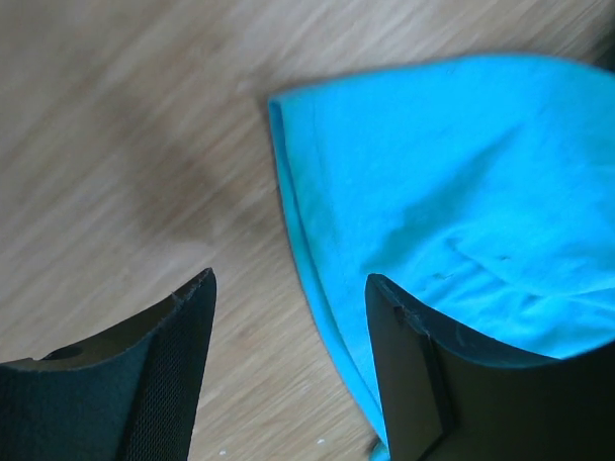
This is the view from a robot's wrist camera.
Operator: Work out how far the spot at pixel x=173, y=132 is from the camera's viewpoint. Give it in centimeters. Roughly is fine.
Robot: 14 centimeters.
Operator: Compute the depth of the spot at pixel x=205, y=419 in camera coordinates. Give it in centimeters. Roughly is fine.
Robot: 21 centimeters.
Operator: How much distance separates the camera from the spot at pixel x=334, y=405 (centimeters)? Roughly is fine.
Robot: 23 centimeters.
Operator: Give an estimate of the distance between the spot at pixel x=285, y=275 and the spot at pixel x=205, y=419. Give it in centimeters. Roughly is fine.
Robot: 10 centimeters.
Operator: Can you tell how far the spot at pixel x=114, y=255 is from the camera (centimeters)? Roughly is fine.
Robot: 16 centimeters.
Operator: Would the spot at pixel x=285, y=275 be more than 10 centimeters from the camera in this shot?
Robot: Yep.
